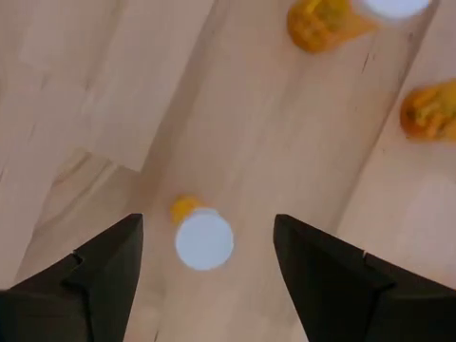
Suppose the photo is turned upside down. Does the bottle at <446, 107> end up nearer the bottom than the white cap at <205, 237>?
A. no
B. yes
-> B. yes
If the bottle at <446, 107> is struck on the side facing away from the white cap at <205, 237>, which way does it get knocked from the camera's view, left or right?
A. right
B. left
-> B. left
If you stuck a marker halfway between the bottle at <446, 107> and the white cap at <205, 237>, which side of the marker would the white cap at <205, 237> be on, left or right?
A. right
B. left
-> B. left
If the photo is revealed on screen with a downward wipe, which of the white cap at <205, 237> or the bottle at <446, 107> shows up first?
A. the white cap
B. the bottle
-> B. the bottle
